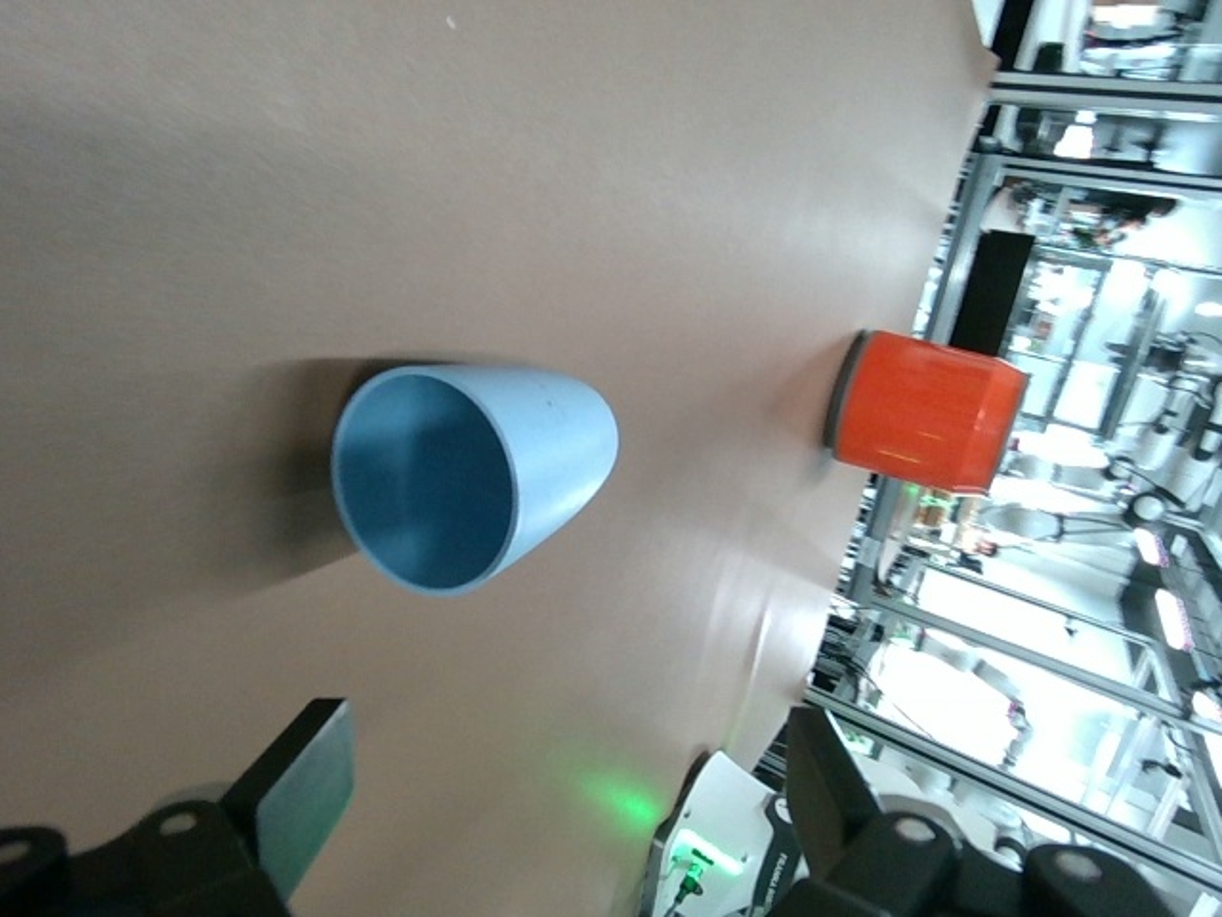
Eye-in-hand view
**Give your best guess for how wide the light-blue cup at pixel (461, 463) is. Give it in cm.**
7 cm

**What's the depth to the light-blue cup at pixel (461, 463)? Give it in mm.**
292 mm

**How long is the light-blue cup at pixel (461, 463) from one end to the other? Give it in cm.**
10 cm

